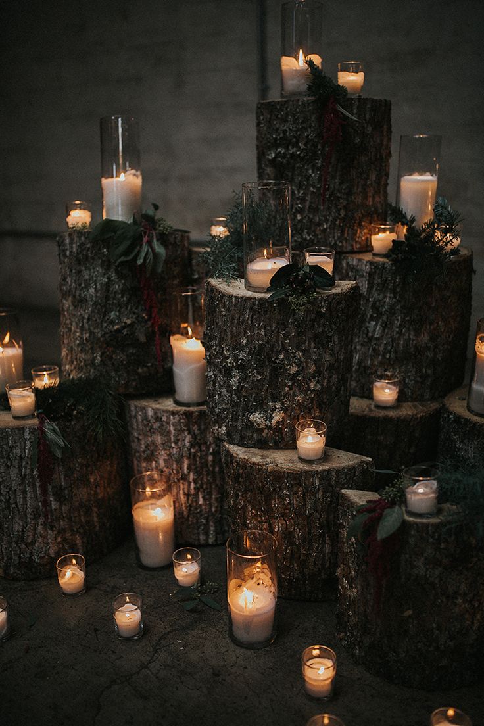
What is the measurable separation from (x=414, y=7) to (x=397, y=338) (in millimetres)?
2350

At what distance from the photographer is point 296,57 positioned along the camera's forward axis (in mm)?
3094

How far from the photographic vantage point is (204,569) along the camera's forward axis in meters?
3.03

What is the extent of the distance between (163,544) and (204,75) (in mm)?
3681

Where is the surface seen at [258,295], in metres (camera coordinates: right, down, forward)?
(0.06, -0.25, 2.59)

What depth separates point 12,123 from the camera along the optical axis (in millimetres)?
6336

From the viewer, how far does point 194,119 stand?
532cm

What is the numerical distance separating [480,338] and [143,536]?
1639 mm

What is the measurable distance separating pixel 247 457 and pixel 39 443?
33.4 inches

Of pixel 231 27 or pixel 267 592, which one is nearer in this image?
pixel 267 592

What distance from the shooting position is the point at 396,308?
3.03 meters

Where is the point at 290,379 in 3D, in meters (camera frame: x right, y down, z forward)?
(0.19, 0.06, 2.62)

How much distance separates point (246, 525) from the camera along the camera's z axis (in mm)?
2721

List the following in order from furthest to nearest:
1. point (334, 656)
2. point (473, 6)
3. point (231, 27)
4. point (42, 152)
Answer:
1. point (42, 152)
2. point (231, 27)
3. point (473, 6)
4. point (334, 656)

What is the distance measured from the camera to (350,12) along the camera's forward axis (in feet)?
14.3

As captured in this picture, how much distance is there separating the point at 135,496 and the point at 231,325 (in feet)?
3.03

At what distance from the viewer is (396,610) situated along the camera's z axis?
2248 millimetres

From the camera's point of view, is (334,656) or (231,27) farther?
(231,27)

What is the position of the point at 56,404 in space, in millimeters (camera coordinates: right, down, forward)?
(-793, 176, 2924)

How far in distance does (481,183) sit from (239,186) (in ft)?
6.01

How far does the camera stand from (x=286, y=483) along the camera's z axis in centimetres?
257

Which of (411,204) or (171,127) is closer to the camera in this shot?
(411,204)

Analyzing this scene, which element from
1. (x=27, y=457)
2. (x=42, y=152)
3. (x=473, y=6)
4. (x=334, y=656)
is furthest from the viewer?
(x=42, y=152)
